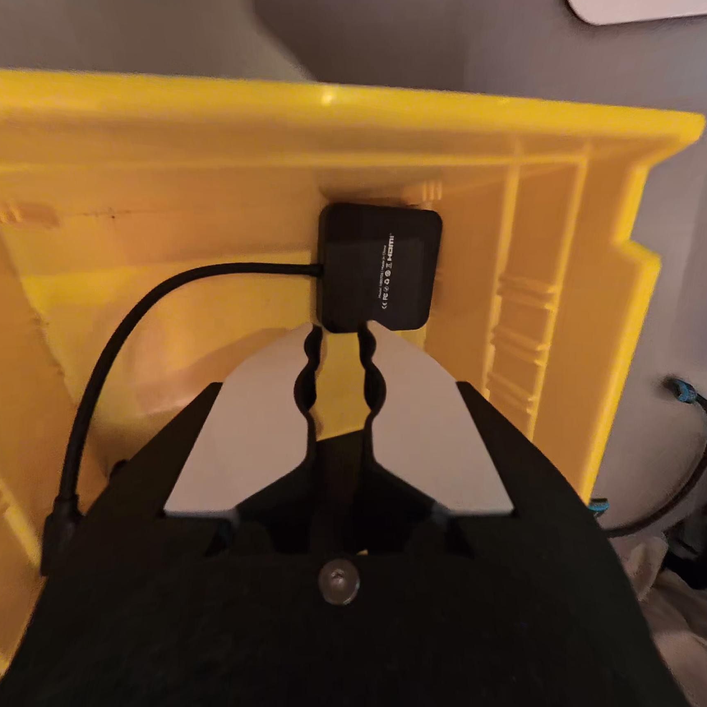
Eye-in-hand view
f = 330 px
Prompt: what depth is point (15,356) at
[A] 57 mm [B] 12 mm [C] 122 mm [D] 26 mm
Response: C

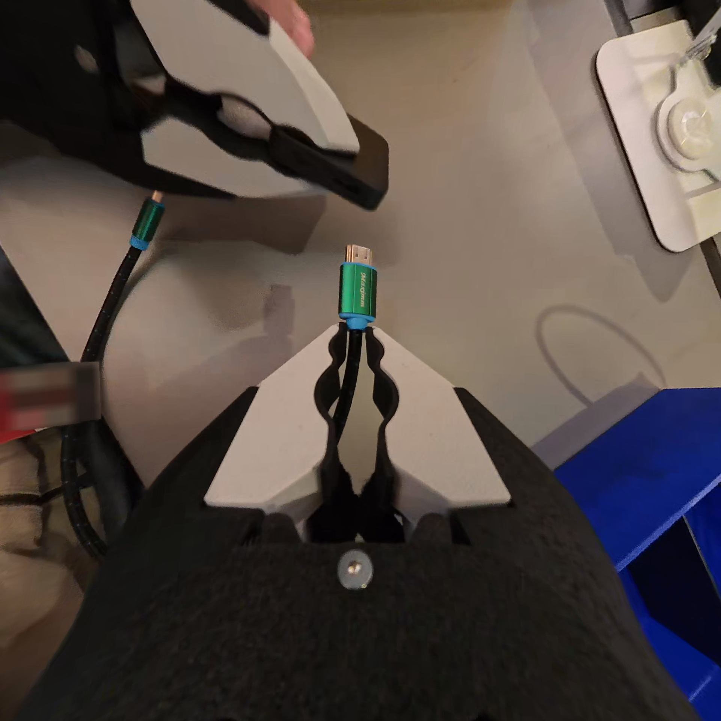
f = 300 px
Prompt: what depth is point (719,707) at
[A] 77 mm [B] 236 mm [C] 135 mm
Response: B

